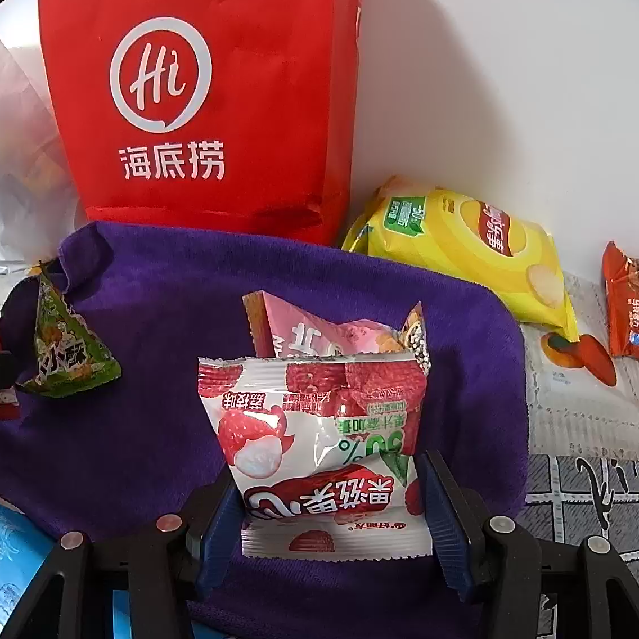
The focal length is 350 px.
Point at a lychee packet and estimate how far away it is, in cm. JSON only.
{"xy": [318, 437], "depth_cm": 8.5}
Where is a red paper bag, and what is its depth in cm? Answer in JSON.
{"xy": [205, 105], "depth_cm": 14.9}
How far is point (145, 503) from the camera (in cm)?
14.0
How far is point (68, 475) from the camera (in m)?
0.14
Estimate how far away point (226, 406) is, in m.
0.09
